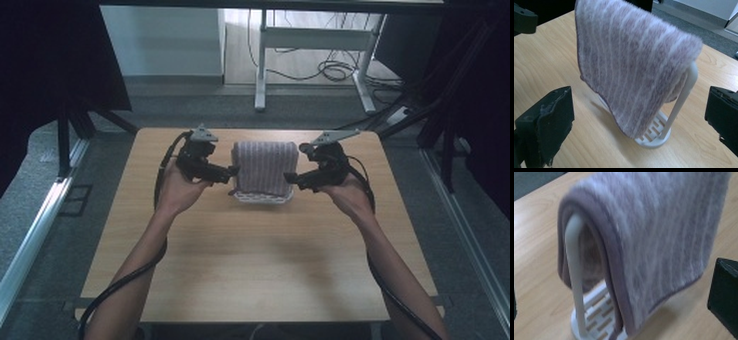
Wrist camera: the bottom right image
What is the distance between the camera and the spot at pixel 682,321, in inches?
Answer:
roughly 11.3 in
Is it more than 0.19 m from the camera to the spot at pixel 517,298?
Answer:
yes
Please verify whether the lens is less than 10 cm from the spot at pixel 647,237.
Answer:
no
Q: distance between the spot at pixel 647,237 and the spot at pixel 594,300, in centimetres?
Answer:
roughly 15.1 cm
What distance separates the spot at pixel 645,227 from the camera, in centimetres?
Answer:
roughly 15.7 cm
